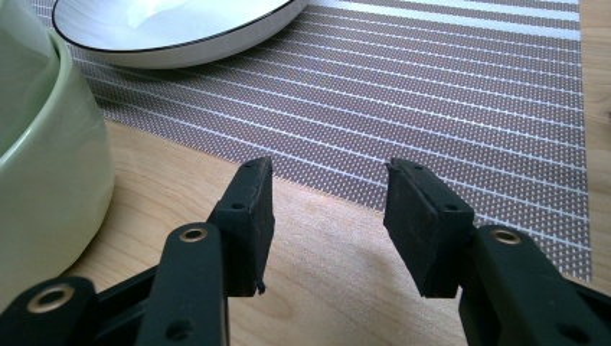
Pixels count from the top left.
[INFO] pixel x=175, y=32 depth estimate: 220 millimetres
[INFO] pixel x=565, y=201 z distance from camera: 124 millimetres
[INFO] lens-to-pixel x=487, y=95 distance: 162 millimetres
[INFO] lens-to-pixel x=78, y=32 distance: 199 millimetres
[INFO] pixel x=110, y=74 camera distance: 206 millimetres
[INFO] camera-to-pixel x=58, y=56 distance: 98 millimetres
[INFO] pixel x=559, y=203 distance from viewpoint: 123 millimetres
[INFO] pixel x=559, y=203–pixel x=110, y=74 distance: 257 millimetres
